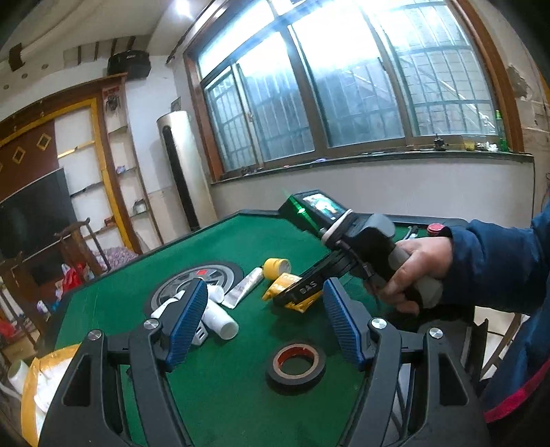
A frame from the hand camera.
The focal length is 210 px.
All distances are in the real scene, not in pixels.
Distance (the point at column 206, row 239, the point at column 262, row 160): 126 centimetres
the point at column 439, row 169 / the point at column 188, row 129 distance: 204 centimetres
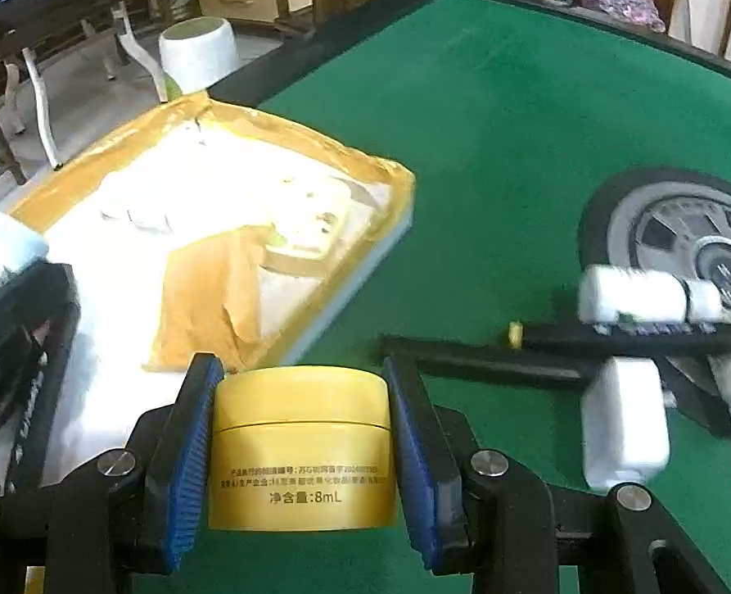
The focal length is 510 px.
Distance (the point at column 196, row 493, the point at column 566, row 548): 7 centimetres
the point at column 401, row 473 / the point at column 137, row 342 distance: 16 centimetres
